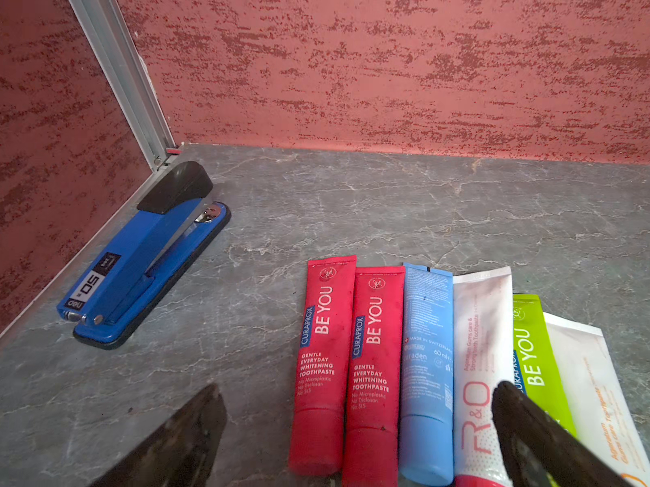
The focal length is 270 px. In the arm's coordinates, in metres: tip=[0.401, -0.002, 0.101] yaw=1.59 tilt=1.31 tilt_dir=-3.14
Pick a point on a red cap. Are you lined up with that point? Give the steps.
Red cap: at (318, 425)
Where the gripper would land if it went straight down: (352, 449)
Offset right in the picture ≈ -0.019 m
Offset up in the picture ≈ 0.010 m
Picture right, in the arm's axes = (cos(yaw), sin(yaw)) = (cos(1.59), sin(1.59)) = (-0.019, 1.000)
Picture up, in the arm's axes = (-sin(yaw), cos(yaw)) = (-1.000, -0.019)
Move = offset right × picture right + offset up × picture up = -0.019 × (-0.019, 1.000) + 0.010 × (-1.000, -0.019) = (-0.010, -0.019) m
New position = tip + move = (0.401, -0.002) + (-0.010, -0.019) = (0.391, -0.021) m
Distance to move = √((-0.010)² + (-0.019)²) = 0.021 m
Lined up (within 0.02 m)? 0.021 ≥ 0.02, so no
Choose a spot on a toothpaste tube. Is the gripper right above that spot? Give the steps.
Toothpaste tube: at (326, 332)
Where the gripper would land if it went straight down: (352, 449)
Offset right in the picture ≈ -0.019 m
Offset up in the picture ≈ 0.065 m
Picture right, in the arm's axes = (cos(yaw), sin(yaw)) = (cos(1.59), sin(1.59)) = (-0.019, 1.000)
Picture up, in the arm's axes = (-sin(yaw), cos(yaw)) = (-1.000, -0.019)
Move = offset right × picture right + offset up × picture up = -0.019 × (-0.019, 1.000) + 0.065 × (-1.000, -0.019) = (-0.065, -0.020) m
New position = tip + move = (0.401, -0.002) + (-0.065, -0.020) = (0.336, -0.022) m
Distance to move = √((-0.065)² + (-0.020)²) = 0.068 m
Lined up (within 0.02 m)? 0.068 ≥ 0.02, so no
